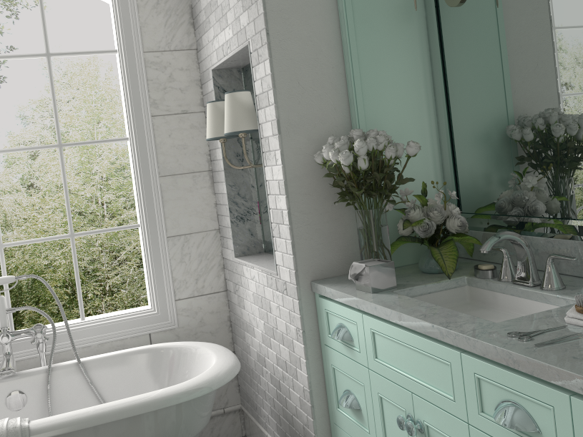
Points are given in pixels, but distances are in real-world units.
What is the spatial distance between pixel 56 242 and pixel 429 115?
6.63 meters

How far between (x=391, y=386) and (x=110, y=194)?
6963 millimetres

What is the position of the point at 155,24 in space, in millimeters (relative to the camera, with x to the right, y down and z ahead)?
(-814, -1160, 3716)

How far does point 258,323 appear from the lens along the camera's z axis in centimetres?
343

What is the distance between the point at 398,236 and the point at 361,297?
1.94ft

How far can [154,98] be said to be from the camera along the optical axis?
3.74 metres

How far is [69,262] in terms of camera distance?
332 inches

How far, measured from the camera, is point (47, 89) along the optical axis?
8225 millimetres

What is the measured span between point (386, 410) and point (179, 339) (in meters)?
1.81

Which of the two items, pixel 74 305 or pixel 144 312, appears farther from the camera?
pixel 74 305

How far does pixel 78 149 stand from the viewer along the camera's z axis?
8408 millimetres

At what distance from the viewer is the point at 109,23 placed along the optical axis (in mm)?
8466

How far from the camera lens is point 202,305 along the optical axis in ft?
12.8

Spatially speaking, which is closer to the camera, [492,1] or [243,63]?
[492,1]

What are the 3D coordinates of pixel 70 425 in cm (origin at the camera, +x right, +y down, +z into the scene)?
(-89, 83, 258)

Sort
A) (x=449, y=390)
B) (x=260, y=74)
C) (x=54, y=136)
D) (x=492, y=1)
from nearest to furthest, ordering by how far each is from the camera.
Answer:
(x=449, y=390) < (x=492, y=1) < (x=260, y=74) < (x=54, y=136)

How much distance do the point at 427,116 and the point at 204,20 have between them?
57.4 inches

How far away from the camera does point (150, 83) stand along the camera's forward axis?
3720 mm

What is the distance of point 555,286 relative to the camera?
2198mm

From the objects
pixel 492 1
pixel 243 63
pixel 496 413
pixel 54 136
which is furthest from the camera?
pixel 54 136

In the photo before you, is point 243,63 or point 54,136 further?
point 54,136

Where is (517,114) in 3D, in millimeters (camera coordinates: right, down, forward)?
(892, -413, 2507)

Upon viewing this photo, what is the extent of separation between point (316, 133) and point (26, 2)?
6811 mm
